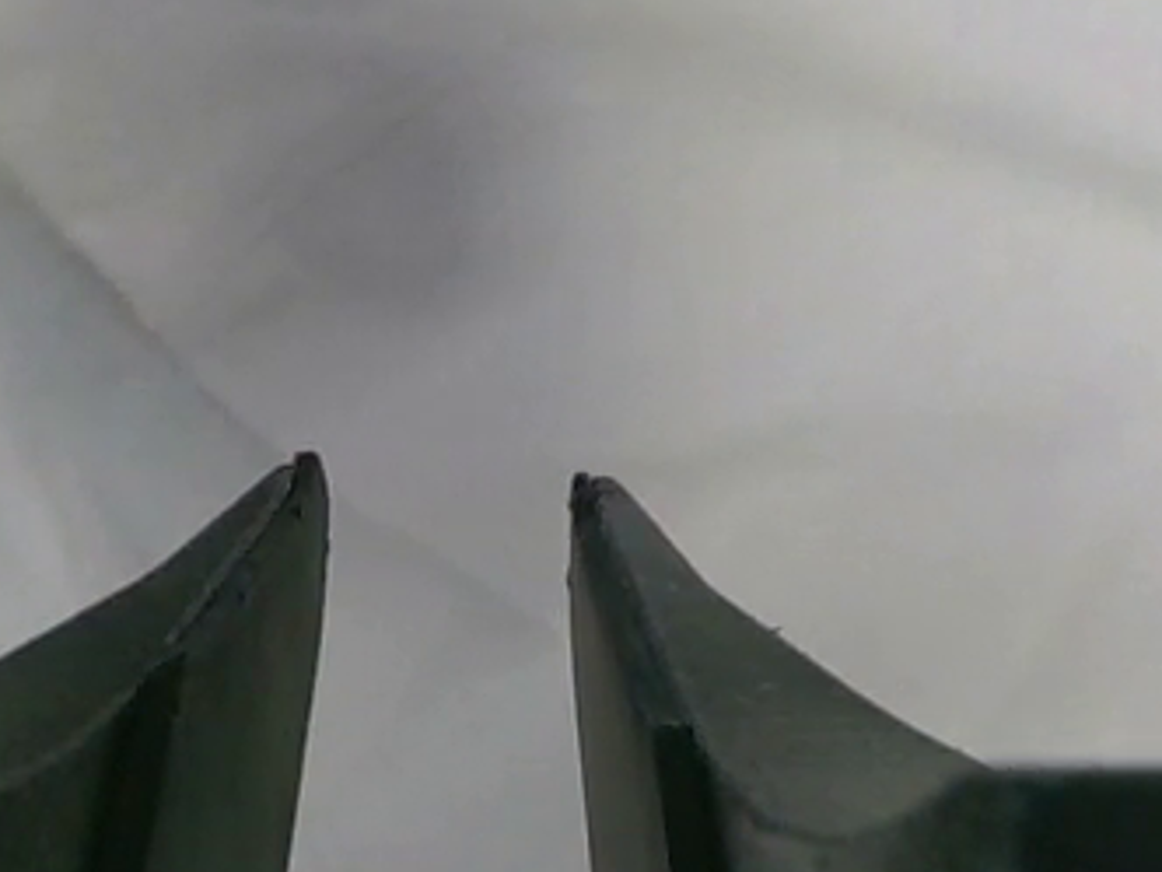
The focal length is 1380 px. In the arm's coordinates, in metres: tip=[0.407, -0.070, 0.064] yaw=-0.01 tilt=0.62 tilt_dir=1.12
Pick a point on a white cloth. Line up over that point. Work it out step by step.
White cloth: at (897, 29)
Going straight down, the gripper lands at: (353, 348)
Offset right in the image ≈ 0.084 m
Offset up in the image ≈ 0.044 m
Image right, in the arm's axes = (cos(yaw), sin(yaw)) = (cos(-0.01), sin(-0.01)) = (1.000, -0.010)
Image up, in the arm's axes = (-sin(yaw), cos(yaw)) = (0.010, 1.000)
Move = offset right × image right + offset up × image up = 0.084 × (1.000, -0.010) + 0.044 × (0.010, 1.000) = (0.084, 0.043) m
Goal = tip + move = (0.407, -0.070) + (0.084, 0.043) = (0.491, -0.027) m
Length of the move = √(0.084² + 0.043²) = 0.094 m
Already lined up (within 0.02 m)? 0.094 ≥ 0.02, so no
